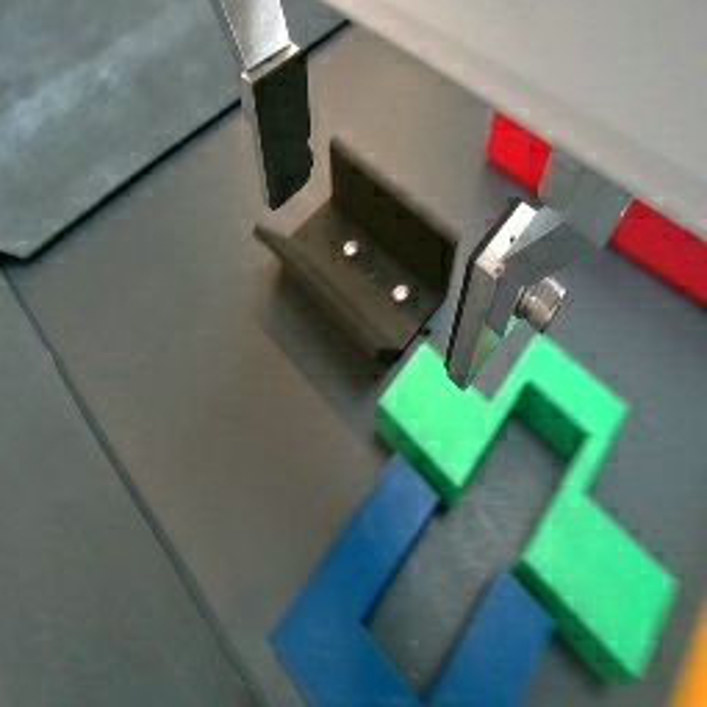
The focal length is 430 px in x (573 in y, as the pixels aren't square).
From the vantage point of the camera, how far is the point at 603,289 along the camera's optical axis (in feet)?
1.094

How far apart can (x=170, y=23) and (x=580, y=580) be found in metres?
0.463

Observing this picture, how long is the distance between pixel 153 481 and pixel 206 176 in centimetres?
21.9

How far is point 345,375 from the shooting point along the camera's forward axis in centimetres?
30.4

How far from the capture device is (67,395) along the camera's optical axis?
0.947 ft

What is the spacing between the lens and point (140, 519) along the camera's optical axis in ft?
0.827

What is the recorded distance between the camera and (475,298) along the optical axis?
0.116 m

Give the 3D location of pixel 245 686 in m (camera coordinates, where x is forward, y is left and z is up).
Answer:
(0.218, 0.055, -0.127)

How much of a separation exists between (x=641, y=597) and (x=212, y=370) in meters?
0.273

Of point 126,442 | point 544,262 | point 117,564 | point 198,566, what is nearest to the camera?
point 544,262

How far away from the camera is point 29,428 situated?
25.4 centimetres

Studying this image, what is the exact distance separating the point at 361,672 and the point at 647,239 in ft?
1.007

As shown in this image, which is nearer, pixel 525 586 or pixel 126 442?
pixel 525 586

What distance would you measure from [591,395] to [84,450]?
313mm

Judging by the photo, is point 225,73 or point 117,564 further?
point 225,73

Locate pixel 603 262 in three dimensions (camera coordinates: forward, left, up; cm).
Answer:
(34.5, -19.8, 5.5)

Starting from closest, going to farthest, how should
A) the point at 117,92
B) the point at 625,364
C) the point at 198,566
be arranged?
the point at 198,566 → the point at 625,364 → the point at 117,92

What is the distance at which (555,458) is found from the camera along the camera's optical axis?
0.277 m

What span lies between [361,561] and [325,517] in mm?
45

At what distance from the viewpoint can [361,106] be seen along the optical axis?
17.01 inches

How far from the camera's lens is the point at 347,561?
22.3 cm

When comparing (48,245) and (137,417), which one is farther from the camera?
(48,245)

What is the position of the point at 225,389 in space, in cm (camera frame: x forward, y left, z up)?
(30.0, 8.9, -1.9)
